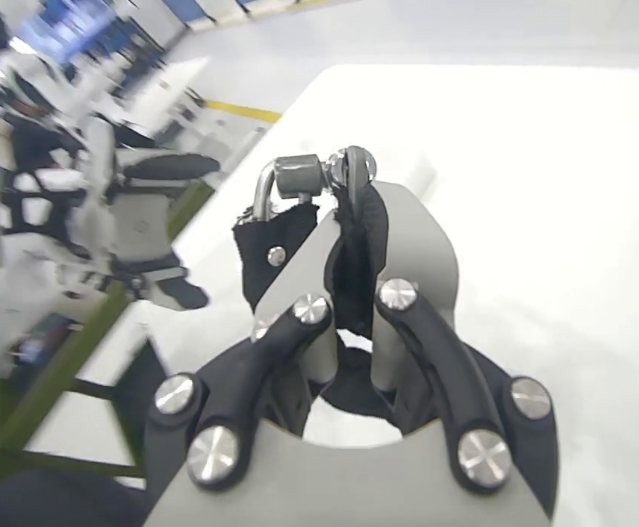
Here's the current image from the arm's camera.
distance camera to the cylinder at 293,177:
5.0 in
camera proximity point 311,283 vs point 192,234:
Point 311,283
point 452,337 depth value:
3.0 in
